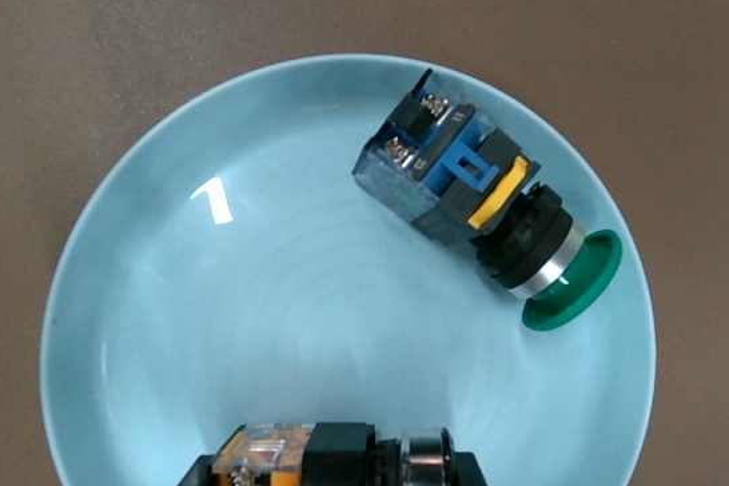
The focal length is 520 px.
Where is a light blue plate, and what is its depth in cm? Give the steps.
Location: (234, 287)
Edge pixels: (51, 291), (649, 303)
Span in pixels = √((649 - 51)² + (303 - 291)²) = 598 px
True span ≈ 18.0 cm
Depth = focal length × true span / span in pixels = 520 × 18.0 / 598 = 15.7 cm
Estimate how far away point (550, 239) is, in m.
0.148
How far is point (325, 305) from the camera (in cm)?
17.1
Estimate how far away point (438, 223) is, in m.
0.155
